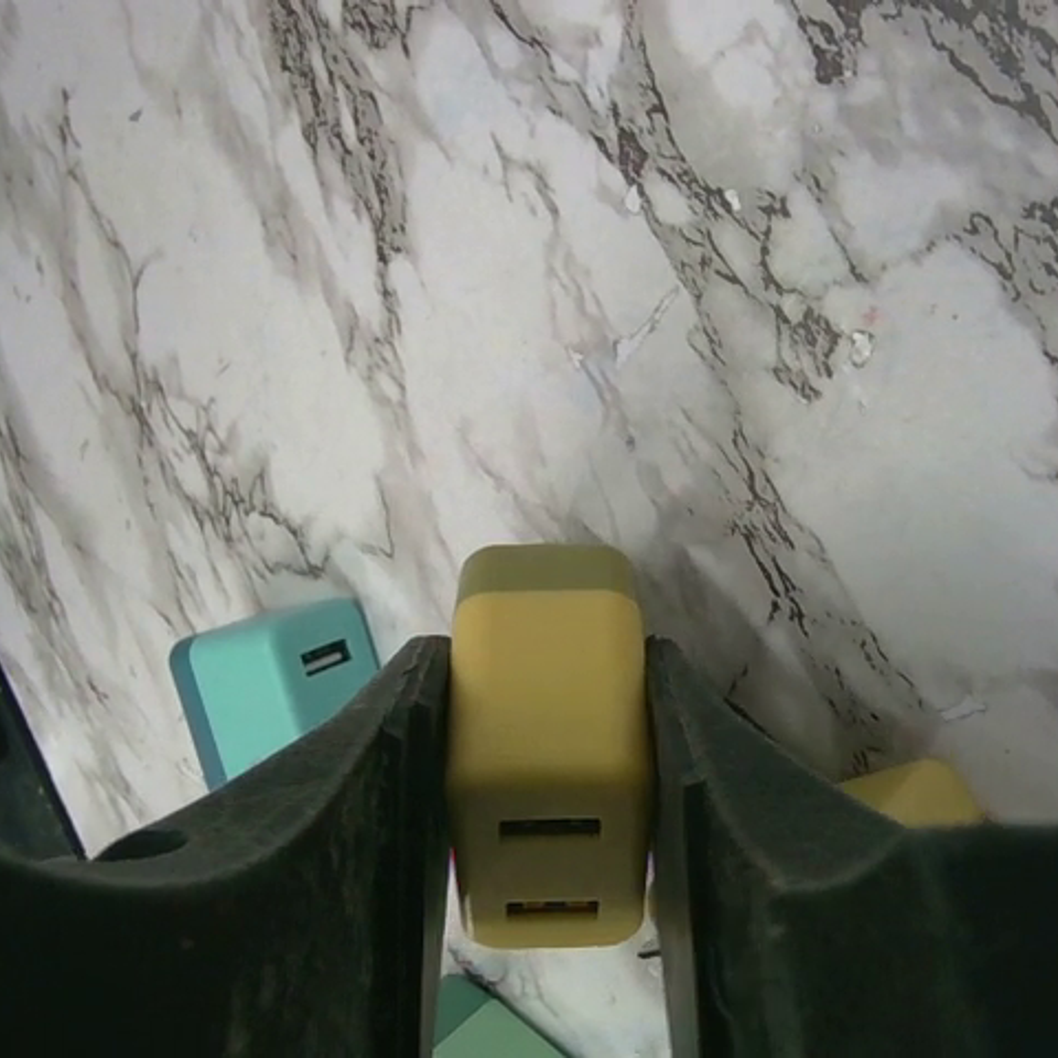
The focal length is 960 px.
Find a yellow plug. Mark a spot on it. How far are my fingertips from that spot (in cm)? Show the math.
Where the fingertips would meet: at (551, 656), depth ≈ 14.9 cm
Yellow plug: at (549, 732), depth ≈ 12.2 cm
Forward = object depth - fingertip depth = 12.2 - 14.9 = -2.7 cm
Right of the fingertips ≈ 0.1 cm
Down from the fingertips ≈ 0.6 cm
Distance = √(forward² + right² + down²) = √((-2.7)² + 0.1² + 0.6²) = 2.8 cm
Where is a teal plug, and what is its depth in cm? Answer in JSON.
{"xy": [272, 671], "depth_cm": 19.9}
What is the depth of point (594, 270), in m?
0.156
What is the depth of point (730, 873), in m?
0.071
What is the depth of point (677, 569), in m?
0.159
